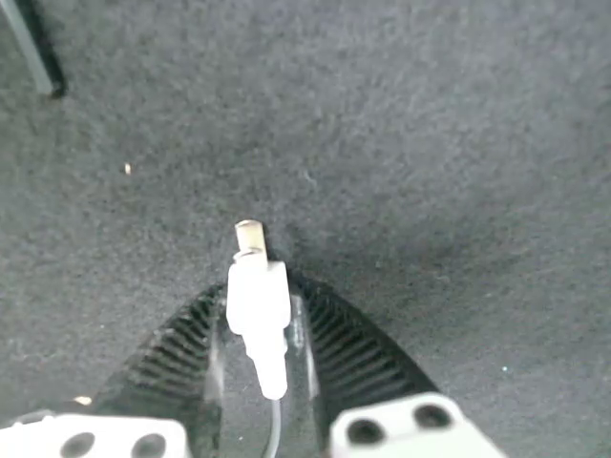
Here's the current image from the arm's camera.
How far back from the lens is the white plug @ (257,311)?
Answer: ~117 millimeters
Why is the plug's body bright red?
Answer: It's white, not red.
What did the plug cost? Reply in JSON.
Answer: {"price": null, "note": "can't tell from the photo"}
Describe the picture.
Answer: A white cable plug with a metal tip sits between two dark ribbed gripper fingers over a dark, speckled surface.
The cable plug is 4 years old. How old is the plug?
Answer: The plug is 4 years old.
